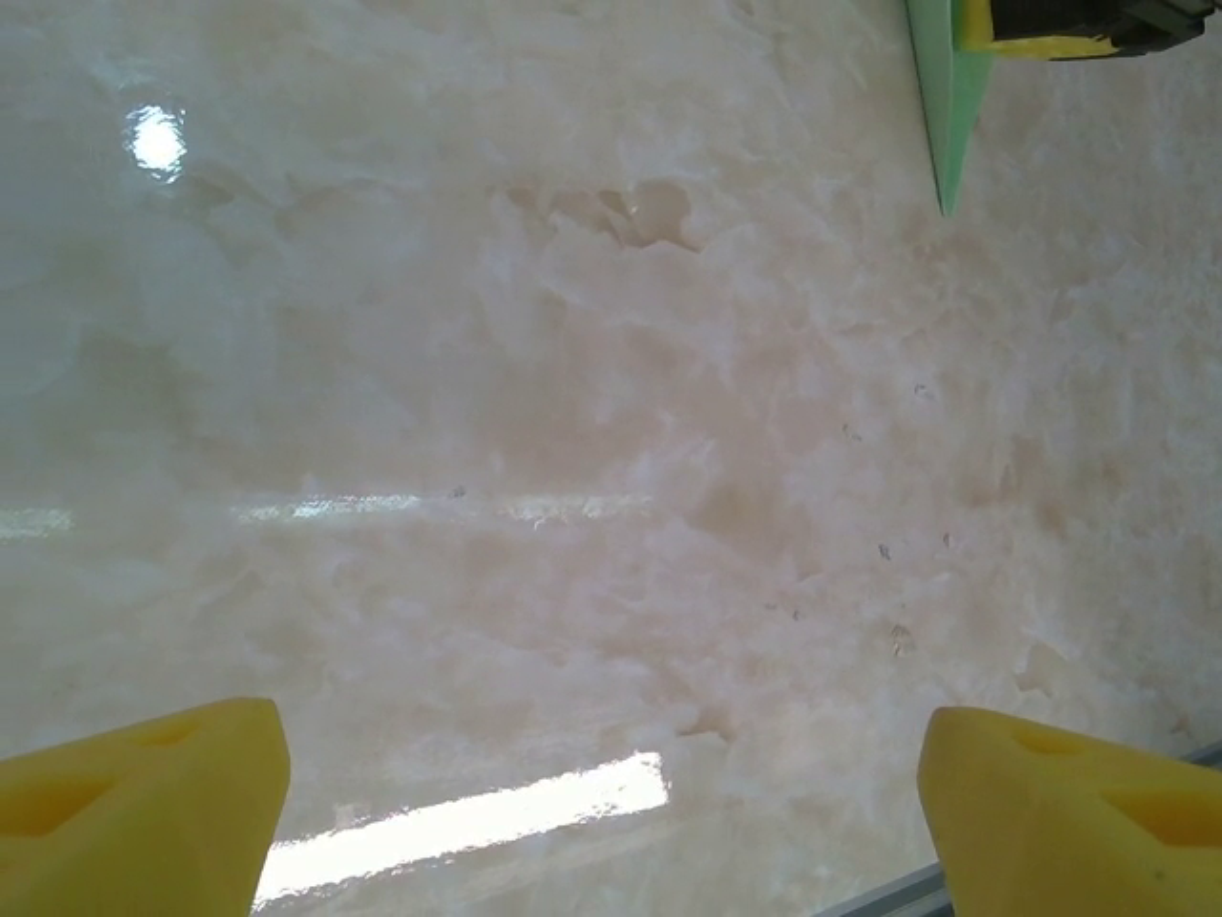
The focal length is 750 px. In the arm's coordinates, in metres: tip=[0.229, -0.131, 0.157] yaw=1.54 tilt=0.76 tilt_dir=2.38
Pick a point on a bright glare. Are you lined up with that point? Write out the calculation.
Bright glare: pixel (621, 788)
Going straight down, the gripper lands at: (331, 616)
Gap right in the picture: about 0.100 m
Gap up in the picture: about -0.065 m
Picture right, in the arm's axes = (cos(yaw), sin(yaw)) = (cos(1.54), sin(1.54)) = (0.031, 1.000)
Picture up, in the arm's axes = (-sin(yaw), cos(yaw)) = (-1.000, 0.031)
Move = gap right * picture right + gap up * picture up = 0.100 * (0.031, 1.000) + (-0.065) * (-1.000, 0.031) = (0.068, 0.098) m
Target = tip + move = (0.229, -0.131) + (0.068, 0.098) = (0.297, -0.033) m
Length of the move = sqrt(0.068^2 + 0.098^2) = 0.119 m
Lined up (within 0.02 m)? 0.119 >= 0.02, so no
